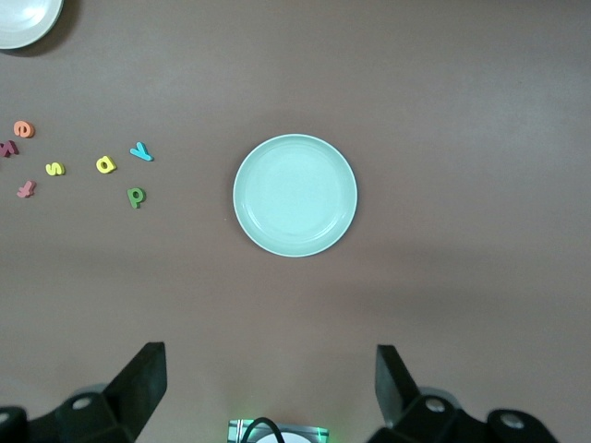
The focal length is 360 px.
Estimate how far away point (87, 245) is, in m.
0.613
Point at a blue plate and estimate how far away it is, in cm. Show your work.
Position in the image: (294, 185)
Endpoints: (234, 195), (356, 195)
Span in pixels = 356 - 234 = 122 px
Real span ≈ 19.8 cm
Depth = focal length · real span / span in pixels = 360 · 19.8 / 122 = 58.4 cm
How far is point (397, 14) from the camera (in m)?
0.537
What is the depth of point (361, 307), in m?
0.636
